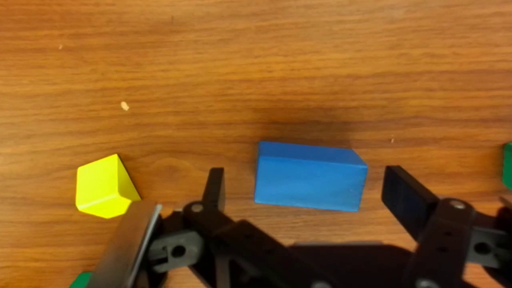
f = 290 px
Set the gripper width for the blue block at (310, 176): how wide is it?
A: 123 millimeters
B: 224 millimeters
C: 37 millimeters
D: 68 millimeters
C: 37 millimeters
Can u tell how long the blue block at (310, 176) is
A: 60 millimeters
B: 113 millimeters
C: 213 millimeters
A: 60 millimeters
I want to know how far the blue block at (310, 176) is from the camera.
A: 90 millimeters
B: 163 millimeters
B: 163 millimeters
